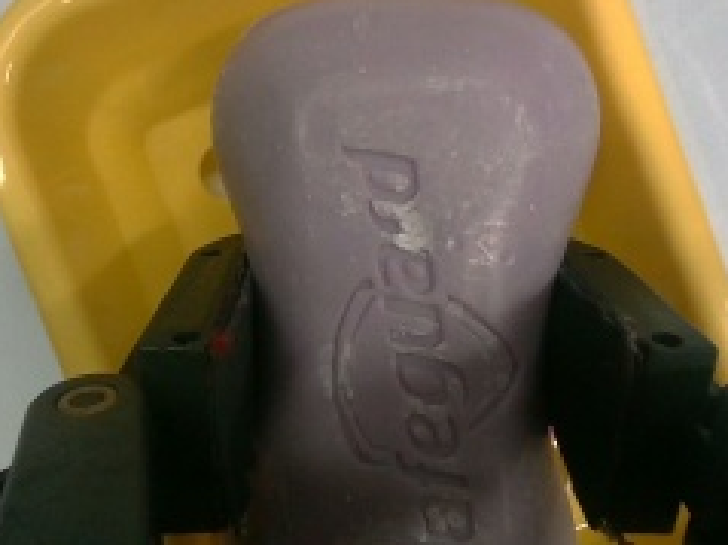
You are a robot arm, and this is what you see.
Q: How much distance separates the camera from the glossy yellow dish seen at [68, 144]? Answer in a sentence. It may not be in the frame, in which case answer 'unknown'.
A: From the lens, the glossy yellow dish seen at [68, 144] is about 9.9 cm away.
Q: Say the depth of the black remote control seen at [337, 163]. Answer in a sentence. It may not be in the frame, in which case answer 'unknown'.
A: unknown
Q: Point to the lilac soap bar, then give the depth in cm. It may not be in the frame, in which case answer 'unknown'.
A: [406, 281], 7.8 cm
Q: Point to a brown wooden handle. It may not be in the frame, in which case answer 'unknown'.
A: unknown
